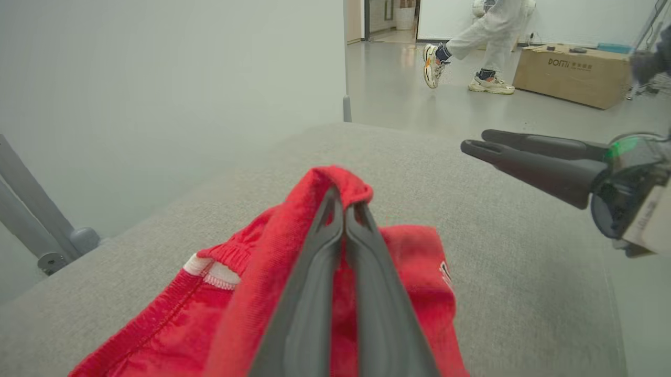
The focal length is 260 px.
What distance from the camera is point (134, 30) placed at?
1.592ft

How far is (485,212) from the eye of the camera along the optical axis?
0.931ft

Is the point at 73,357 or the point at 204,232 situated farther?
the point at 204,232

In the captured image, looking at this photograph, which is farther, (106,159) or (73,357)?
(106,159)

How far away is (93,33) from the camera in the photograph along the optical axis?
0.43 metres

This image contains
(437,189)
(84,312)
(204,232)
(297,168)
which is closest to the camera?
(84,312)

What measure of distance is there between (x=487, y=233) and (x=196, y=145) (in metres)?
0.62

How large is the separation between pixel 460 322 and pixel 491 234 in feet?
0.36

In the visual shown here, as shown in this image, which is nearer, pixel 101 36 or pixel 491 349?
pixel 491 349

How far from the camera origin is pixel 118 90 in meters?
0.49

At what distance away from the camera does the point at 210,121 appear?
1.925 feet

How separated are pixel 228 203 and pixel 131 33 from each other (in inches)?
18.16

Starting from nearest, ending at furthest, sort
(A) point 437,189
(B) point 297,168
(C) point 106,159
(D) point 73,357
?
1. (D) point 73,357
2. (A) point 437,189
3. (B) point 297,168
4. (C) point 106,159

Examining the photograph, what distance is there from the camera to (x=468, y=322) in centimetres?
18.8

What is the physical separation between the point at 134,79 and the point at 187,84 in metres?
0.10

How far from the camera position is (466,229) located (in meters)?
0.26

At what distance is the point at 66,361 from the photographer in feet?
0.51

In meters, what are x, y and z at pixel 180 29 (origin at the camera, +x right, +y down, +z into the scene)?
(-0.308, -0.300, 0.500)

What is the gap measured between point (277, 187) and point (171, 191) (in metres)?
0.42

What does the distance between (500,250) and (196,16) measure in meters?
0.64

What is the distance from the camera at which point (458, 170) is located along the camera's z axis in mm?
351

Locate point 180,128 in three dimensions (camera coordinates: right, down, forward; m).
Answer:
(-0.359, -0.121, 0.591)

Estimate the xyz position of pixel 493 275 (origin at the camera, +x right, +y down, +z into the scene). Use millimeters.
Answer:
(139, 84, 222)
